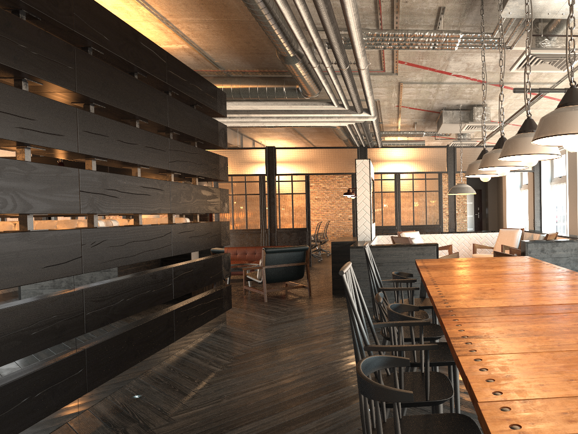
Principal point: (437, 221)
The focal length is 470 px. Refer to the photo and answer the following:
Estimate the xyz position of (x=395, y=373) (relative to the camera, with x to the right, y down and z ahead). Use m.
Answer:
(-0.16, 0.58, 1.80)

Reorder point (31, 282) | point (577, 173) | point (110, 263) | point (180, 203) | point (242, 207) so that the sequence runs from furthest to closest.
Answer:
point (242, 207), point (577, 173), point (180, 203), point (110, 263), point (31, 282)

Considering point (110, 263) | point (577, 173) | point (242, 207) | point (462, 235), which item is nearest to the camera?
point (110, 263)

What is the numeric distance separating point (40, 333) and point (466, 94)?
6.06 m

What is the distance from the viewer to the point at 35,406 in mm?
2601

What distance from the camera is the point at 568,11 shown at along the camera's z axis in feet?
12.5

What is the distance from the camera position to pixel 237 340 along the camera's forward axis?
4759 millimetres

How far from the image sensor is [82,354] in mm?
2997

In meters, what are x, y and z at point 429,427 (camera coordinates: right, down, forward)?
(-0.03, 0.76, 1.74)

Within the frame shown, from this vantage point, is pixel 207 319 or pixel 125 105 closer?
pixel 125 105

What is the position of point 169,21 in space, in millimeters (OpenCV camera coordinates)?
(-2523, -1880, 4406)

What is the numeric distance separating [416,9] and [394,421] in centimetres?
379

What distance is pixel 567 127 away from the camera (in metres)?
1.89

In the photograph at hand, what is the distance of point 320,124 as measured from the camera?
300 inches

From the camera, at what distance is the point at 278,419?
291 centimetres

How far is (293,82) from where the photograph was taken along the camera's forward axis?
5918mm

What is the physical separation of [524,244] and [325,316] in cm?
280

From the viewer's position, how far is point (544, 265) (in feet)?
12.9

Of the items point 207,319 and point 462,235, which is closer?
point 207,319

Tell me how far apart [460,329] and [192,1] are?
3.85 meters

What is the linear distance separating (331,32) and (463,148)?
22.9 ft

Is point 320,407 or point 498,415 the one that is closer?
point 498,415

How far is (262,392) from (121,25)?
291cm
